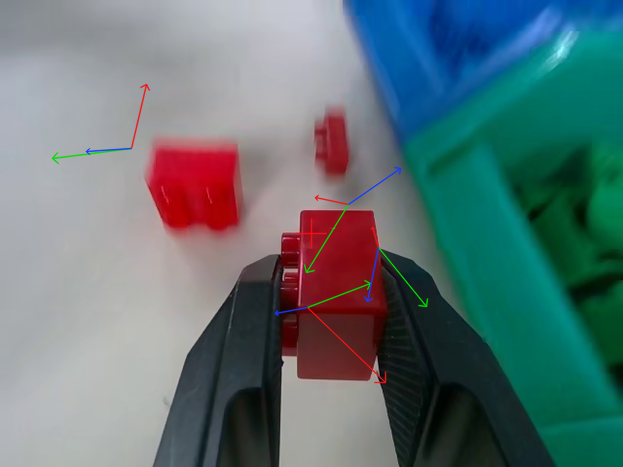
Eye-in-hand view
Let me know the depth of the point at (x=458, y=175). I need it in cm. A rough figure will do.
roughly 14 centimeters

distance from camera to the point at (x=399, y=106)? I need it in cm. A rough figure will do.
roughly 17 centimeters

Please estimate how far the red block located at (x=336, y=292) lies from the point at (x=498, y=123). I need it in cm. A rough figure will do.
roughly 10 centimeters

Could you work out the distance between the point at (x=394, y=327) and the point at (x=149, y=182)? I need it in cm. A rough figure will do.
roughly 11 centimeters

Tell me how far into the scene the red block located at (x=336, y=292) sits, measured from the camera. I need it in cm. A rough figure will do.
roughly 8 centimeters

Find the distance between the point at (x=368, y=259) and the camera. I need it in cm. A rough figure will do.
roughly 8 centimeters

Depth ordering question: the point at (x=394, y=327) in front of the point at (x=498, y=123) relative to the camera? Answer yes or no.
yes

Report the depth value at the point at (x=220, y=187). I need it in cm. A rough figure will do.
roughly 15 centimeters

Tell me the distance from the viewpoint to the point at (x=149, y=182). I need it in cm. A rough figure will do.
roughly 14 centimeters

